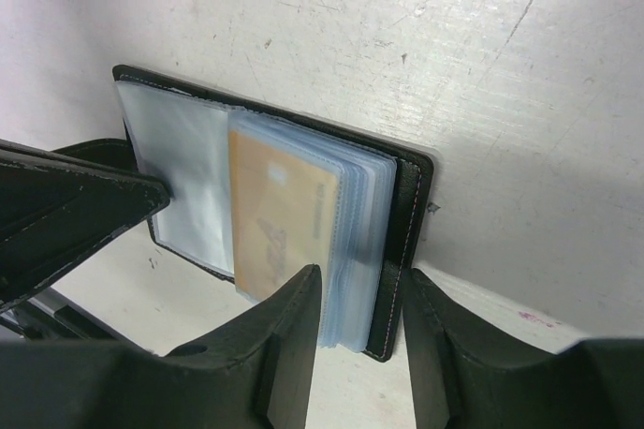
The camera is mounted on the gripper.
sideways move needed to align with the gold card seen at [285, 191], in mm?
29 mm to the left
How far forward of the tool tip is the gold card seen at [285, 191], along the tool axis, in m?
0.029 m
